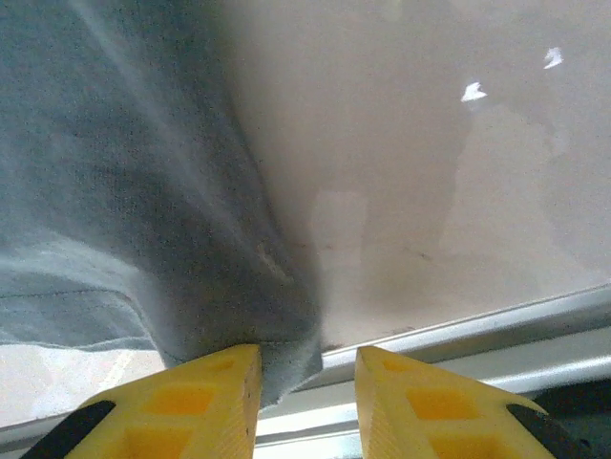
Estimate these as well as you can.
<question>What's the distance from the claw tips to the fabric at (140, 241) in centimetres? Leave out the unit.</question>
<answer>5.0</answer>
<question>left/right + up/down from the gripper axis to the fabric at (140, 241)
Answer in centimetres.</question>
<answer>left 3.8, then up 3.2</answer>
